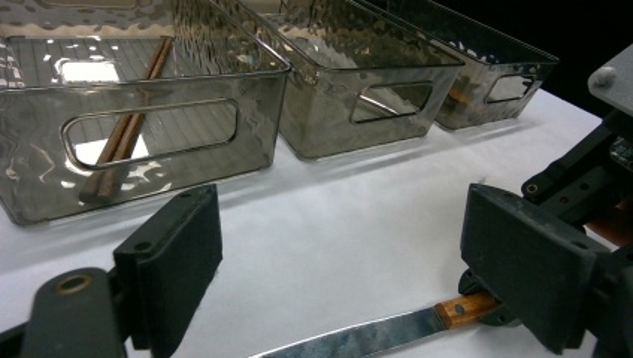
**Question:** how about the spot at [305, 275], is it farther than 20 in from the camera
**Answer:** no

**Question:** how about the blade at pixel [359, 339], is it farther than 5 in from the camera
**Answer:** yes

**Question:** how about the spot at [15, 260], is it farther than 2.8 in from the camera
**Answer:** yes

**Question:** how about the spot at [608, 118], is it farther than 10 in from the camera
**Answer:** no

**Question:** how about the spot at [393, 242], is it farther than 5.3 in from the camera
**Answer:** yes

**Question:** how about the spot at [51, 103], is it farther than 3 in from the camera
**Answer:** yes

